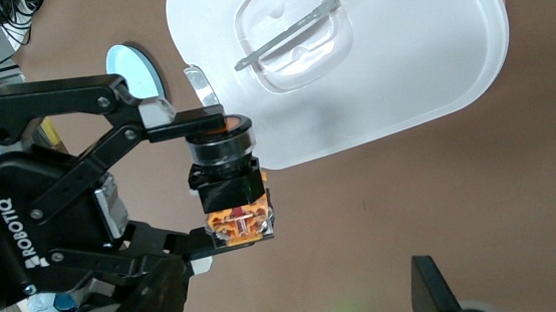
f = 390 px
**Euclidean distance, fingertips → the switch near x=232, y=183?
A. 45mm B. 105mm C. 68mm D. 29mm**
B. 105mm

